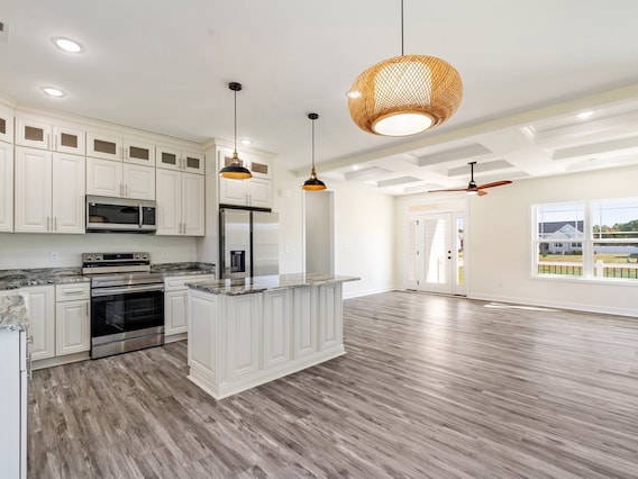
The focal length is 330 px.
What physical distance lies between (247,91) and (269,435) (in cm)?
298

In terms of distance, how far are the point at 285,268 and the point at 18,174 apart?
393 cm

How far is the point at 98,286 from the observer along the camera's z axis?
372 centimetres

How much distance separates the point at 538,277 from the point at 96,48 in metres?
7.87

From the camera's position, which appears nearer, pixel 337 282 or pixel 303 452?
pixel 303 452

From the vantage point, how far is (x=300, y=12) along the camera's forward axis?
6.98ft

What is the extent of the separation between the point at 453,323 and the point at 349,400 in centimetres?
322

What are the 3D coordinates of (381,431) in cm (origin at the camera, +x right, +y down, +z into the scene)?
(44, 134, 229)

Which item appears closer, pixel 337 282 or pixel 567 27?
pixel 567 27

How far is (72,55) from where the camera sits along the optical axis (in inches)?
103

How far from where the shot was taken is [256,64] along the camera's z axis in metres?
2.74

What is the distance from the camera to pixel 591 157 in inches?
203

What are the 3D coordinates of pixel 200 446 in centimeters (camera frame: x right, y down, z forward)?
(-76, 134, 212)

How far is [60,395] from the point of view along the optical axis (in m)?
2.86

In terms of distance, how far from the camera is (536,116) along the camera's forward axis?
3542mm

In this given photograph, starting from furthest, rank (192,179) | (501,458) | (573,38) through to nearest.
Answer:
1. (192,179)
2. (573,38)
3. (501,458)

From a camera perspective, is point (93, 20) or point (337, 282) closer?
point (93, 20)

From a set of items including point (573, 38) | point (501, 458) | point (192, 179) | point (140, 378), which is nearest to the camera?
point (501, 458)

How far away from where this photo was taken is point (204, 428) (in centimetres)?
233

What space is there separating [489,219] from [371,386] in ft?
19.2

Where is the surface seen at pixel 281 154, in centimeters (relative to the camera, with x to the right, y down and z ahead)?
(-62, -139, 538)

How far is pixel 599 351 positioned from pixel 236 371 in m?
4.21

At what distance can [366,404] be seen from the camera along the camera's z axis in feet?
8.75
